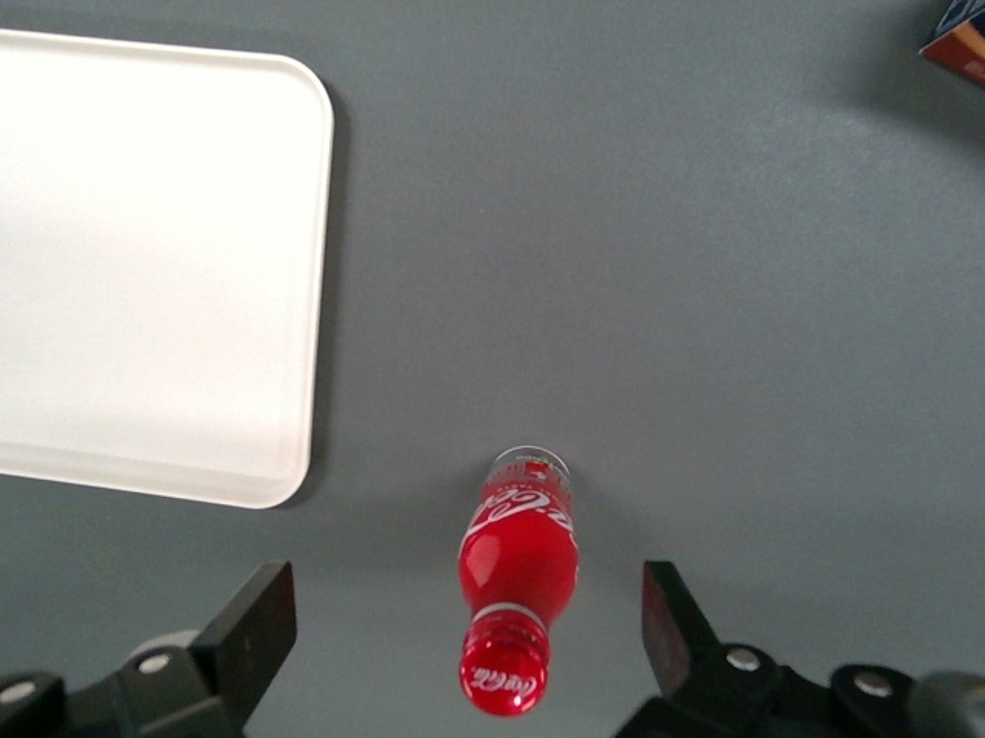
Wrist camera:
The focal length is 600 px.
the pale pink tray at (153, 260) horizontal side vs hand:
Left
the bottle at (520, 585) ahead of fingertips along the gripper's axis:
2.4 in
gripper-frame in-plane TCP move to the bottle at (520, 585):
Right by 0.7 in; down by 1.3 in
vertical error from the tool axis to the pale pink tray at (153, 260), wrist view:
Up by 3.7 in
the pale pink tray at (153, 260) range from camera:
14.2 in
